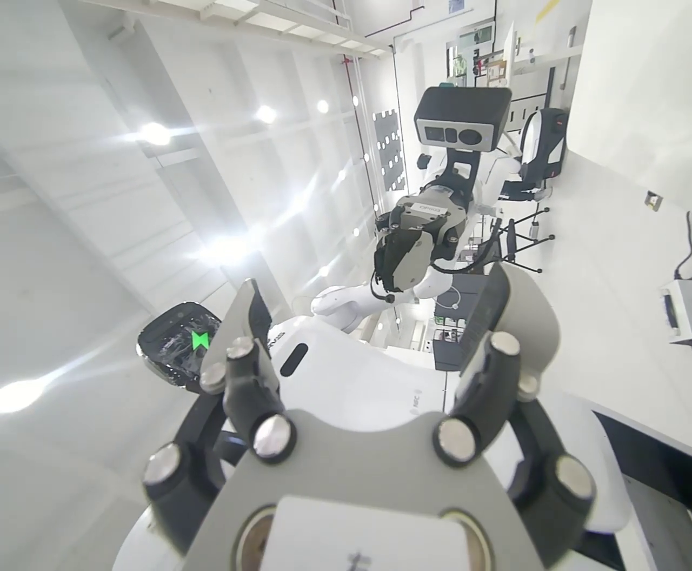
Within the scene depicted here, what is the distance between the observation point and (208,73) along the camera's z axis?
433.3cm

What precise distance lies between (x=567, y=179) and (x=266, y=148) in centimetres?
534.9

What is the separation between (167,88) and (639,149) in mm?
5845

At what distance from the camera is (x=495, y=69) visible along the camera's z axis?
2368mm

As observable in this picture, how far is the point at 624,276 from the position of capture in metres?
1.497

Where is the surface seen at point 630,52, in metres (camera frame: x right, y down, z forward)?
(0.341, -0.278, 0.309)

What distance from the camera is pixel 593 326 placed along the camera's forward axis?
183.7 cm

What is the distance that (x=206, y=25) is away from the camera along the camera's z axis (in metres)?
4.164

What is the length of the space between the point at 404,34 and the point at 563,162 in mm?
5922

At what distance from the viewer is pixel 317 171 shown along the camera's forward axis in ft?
20.939

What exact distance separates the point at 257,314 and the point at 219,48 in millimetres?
6506

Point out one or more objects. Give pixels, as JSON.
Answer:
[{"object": "zip tie", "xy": [378, 289]}]

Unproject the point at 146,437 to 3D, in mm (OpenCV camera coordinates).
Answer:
(-3327, 2572, 3644)

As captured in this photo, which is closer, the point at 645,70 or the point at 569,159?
the point at 645,70

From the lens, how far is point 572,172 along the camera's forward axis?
2.339 m

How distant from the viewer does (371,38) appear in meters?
6.364

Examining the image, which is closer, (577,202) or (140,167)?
(577,202)

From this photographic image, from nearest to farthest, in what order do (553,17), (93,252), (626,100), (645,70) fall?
(645,70), (626,100), (553,17), (93,252)
